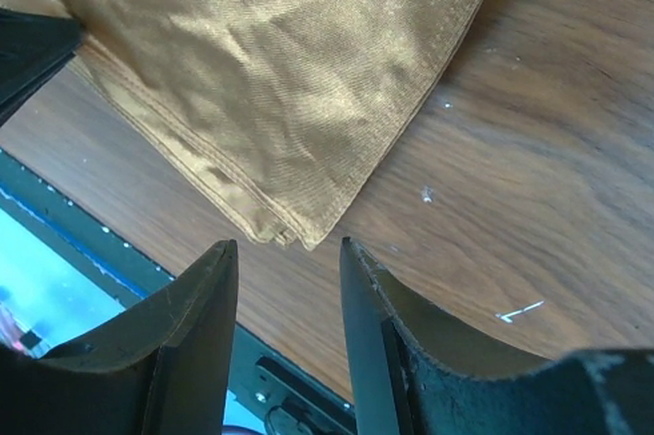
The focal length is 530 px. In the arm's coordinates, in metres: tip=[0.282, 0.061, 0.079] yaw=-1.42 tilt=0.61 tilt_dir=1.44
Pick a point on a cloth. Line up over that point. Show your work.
Cloth: at (274, 8)
Where the gripper would land: (396, 130)
Gap right in the image: about -0.053 m
Gap up in the image: about 0.034 m
Image right, in the arm's axes = (cos(yaw), sin(yaw)) = (cos(-1.42), sin(-1.42)) = (0.150, -0.989)
Image up, in the arm's axes = (-sin(yaw), cos(yaw)) = (0.989, 0.150)
Move = gap right * image right + gap up * image up = -0.053 * (0.150, -0.989) + 0.034 * (0.989, 0.150) = (0.026, 0.058) m
New position = tip + move = (0.282, 0.061) + (0.026, 0.058) = (0.308, 0.119) m
Length of the move = sqrt(0.026^2 + 0.058^2) = 0.064 m
Lined up to begin with (within 0.02 m)? 0.064 >= 0.02, so no
